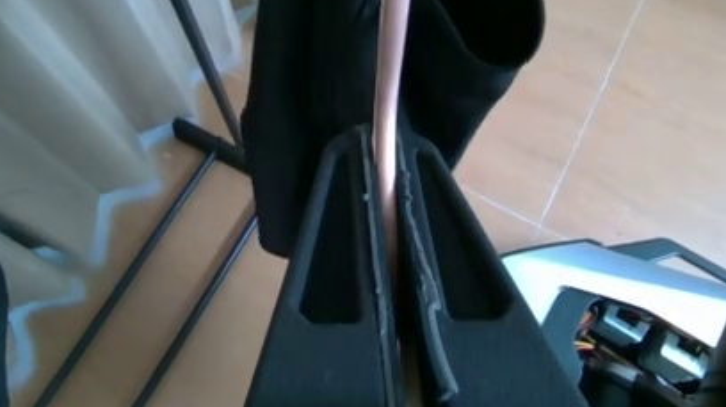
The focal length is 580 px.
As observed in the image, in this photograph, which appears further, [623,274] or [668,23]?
[668,23]

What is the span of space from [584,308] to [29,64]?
3.010 ft

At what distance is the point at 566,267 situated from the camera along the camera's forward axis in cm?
95.8

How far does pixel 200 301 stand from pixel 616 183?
92.7 cm

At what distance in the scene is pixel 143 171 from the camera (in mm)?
1227

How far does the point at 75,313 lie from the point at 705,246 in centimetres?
131.9

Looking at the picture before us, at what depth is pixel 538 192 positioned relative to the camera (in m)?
1.292

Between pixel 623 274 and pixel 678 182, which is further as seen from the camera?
pixel 678 182

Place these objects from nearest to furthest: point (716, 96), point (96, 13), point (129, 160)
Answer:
point (96, 13) < point (129, 160) < point (716, 96)

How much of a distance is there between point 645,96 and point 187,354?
1168 mm

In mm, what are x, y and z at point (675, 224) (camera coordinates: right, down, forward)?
(653, 43, 1253)

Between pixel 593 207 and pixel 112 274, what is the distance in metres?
1.045

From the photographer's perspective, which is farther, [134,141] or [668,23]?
[668,23]

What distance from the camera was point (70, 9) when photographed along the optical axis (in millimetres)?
892

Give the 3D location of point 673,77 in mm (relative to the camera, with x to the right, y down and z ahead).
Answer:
(728, -299, 1385)

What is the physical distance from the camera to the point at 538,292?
956mm

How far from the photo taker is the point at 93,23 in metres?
0.942

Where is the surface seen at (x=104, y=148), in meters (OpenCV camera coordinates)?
(-0.488, -0.104, 1.069)

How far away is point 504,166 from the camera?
1.318 metres

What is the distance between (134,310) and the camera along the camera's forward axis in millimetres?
1210

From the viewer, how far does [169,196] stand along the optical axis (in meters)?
1.302

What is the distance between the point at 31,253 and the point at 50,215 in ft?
0.239

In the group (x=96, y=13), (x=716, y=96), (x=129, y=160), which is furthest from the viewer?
(x=716, y=96)
